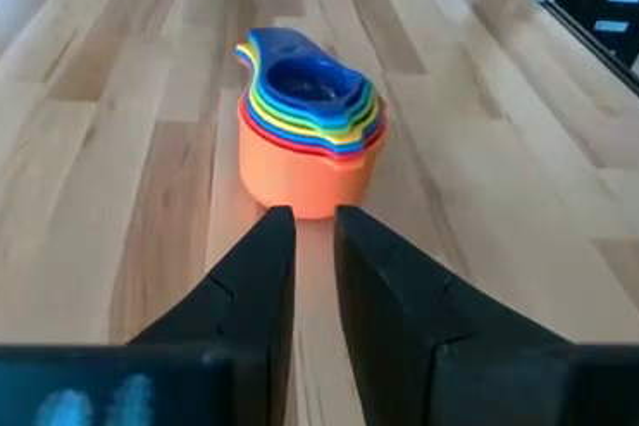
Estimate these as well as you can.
Question: From the tips of the fingers, how far is it to the measuring cups located at column 310, row 140? Reply in plain English.
Answer: The fingertips are 0.177 metres from the measuring cups located at column 310, row 140.

